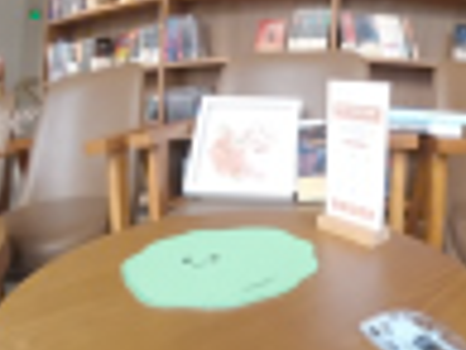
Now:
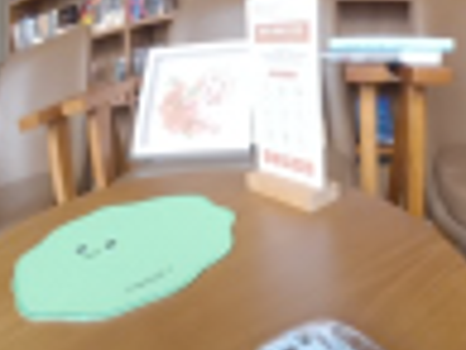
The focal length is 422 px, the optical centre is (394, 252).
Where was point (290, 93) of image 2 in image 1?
[360, 158]
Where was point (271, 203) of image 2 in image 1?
[337, 239]
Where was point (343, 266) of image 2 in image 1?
[402, 283]
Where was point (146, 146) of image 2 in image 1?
[196, 184]
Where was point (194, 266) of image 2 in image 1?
[293, 277]
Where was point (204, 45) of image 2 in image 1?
[252, 99]
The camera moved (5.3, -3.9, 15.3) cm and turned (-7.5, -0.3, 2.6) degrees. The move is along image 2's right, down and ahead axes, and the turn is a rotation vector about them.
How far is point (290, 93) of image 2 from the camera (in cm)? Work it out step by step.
Same point in image 1: (360, 158)
Lens distortion: too large to triangulate
Estimated depth ≈ 38.3 cm
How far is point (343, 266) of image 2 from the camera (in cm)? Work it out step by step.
Same point in image 1: (402, 283)
Lens distortion: small
Corrected for the turn = (402, 283) rotated by (7.5, 0.3, -2.6) degrees = (404, 227)
Shift in x = 404 - 343 = 61 px
Pixels from centre = 404 - 394 = 10 px
Depth = (focal length · move right - pixels from centre · move ahead) / shift = (422 · 5.3 - 10 · 15.3) / 61 = (2236.6 - 153) / 61 = 2083.6 / 61 = 34.2 cm
